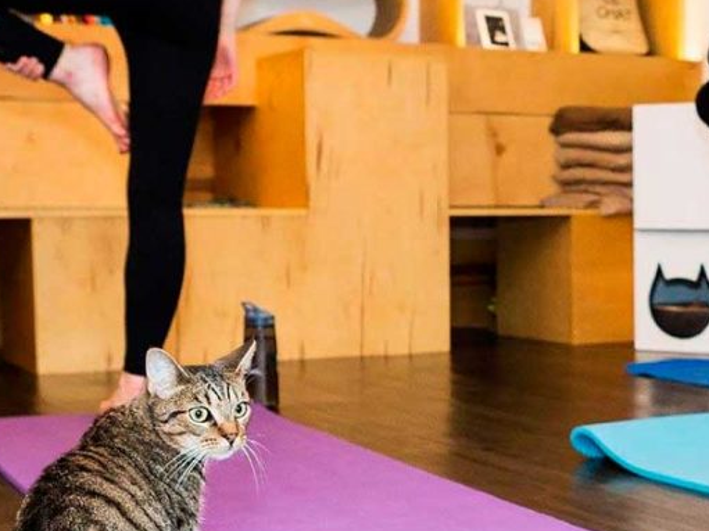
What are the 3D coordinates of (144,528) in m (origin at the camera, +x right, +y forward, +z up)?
(-0.18, 1.23, -0.23)

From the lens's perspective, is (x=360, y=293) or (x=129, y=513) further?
(x=360, y=293)

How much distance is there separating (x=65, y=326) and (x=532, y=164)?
155 cm

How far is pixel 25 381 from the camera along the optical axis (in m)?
3.45

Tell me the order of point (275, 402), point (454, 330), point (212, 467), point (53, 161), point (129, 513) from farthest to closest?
point (454, 330) → point (53, 161) → point (275, 402) → point (212, 467) → point (129, 513)

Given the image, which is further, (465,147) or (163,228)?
(465,147)

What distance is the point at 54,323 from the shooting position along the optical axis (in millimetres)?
3594

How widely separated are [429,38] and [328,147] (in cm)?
97

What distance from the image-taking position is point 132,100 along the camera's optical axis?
2502 millimetres

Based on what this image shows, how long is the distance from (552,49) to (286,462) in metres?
2.84

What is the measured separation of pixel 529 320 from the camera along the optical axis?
4.37 meters

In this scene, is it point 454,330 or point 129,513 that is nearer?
point 129,513

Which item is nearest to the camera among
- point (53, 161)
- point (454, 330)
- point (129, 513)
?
point (129, 513)

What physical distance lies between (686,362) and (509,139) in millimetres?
1147

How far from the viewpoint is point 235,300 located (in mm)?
3735

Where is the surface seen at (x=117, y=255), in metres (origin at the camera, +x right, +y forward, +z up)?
(-0.61, 3.65, 0.02)

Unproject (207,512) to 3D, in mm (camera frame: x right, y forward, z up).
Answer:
(-194, 1851, -328)

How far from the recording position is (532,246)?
14.4 ft

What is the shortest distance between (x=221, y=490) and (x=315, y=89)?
201 cm

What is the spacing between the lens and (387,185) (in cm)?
394

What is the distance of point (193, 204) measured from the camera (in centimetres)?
417

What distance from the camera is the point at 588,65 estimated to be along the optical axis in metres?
4.47

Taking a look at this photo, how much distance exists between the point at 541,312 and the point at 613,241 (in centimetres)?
32
